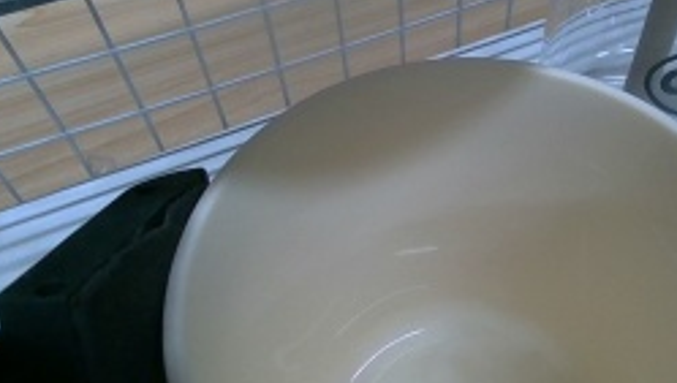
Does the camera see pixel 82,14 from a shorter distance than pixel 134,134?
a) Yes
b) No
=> b) No
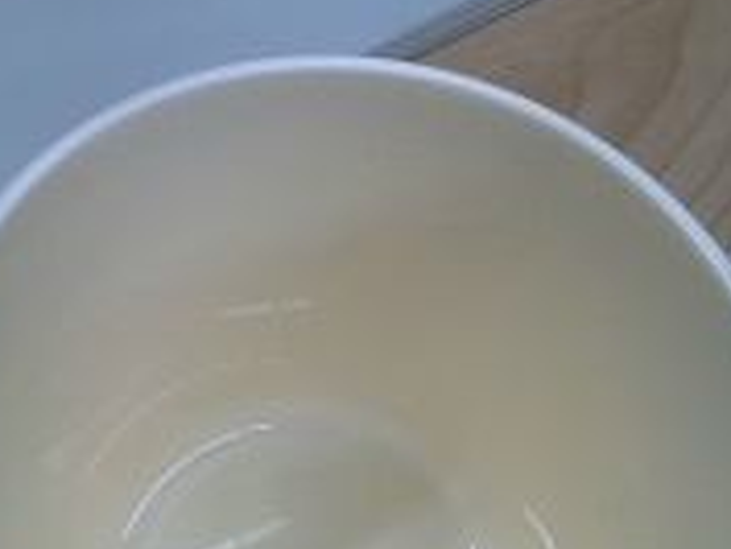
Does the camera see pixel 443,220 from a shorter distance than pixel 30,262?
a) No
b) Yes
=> a) No
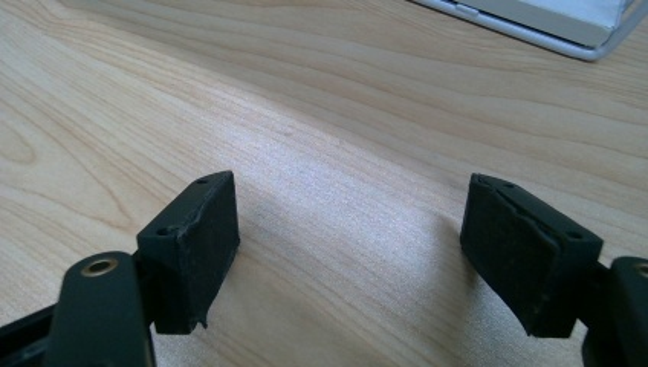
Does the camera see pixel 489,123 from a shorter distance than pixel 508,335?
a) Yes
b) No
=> b) No
